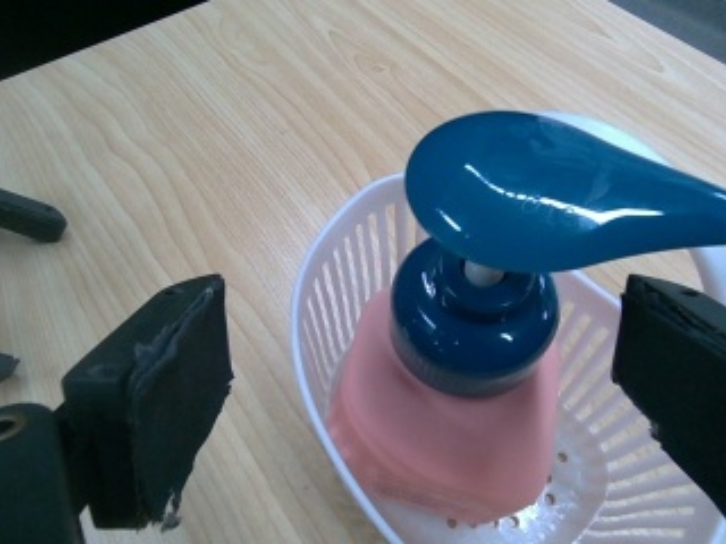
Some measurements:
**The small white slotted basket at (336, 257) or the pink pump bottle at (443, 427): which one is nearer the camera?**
the pink pump bottle

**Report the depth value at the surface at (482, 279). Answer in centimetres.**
approximately 9.8 cm

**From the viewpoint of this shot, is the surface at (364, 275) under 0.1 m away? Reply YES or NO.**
NO

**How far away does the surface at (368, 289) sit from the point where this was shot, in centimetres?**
approximately 19.7 cm

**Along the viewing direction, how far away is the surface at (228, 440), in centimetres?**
approximately 22.3 cm

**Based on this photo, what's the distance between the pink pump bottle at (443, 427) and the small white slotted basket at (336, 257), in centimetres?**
approximately 7.6 cm

